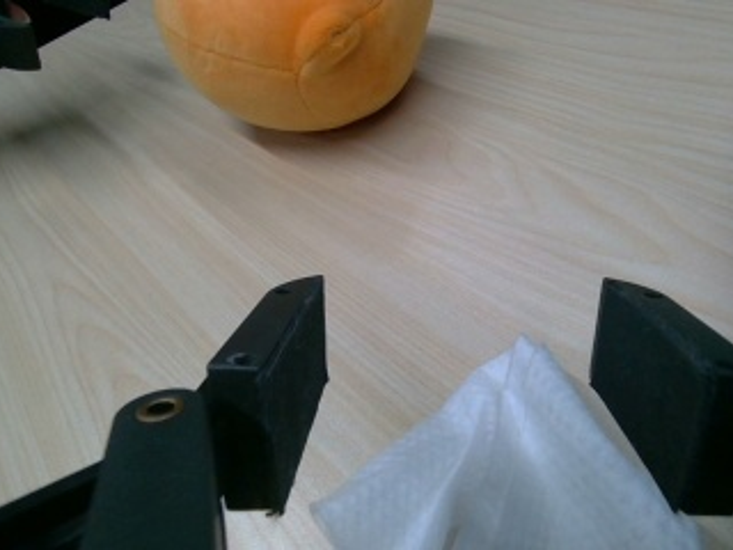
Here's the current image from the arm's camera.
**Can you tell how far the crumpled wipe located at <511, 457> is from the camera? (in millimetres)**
126 mm

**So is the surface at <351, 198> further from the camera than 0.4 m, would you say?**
no

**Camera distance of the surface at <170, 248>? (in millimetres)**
255 mm

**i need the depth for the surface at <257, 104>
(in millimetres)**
240 mm

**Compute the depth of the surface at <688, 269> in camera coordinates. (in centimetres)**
17 cm

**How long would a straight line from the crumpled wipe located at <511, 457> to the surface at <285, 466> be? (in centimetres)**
7 cm

